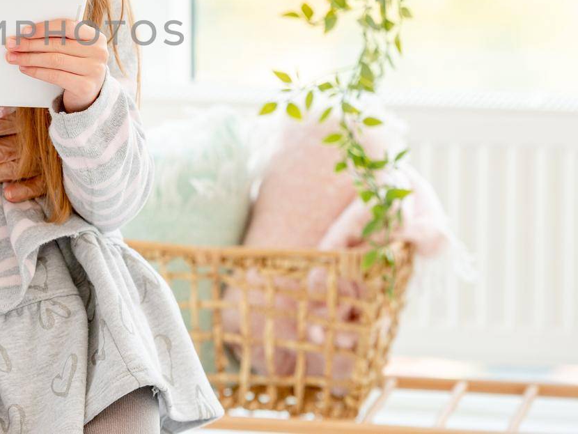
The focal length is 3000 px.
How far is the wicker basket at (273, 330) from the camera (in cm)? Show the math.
Edges: (135, 250), (412, 252)
Physical span ≈ 36.9 cm
Span in pixels = √((412 - 135)² + (252 - 250)²) = 277 px
Depth = focal length × physical span / span in pixels = 3000 × 36.9 / 277 = 399.6 cm
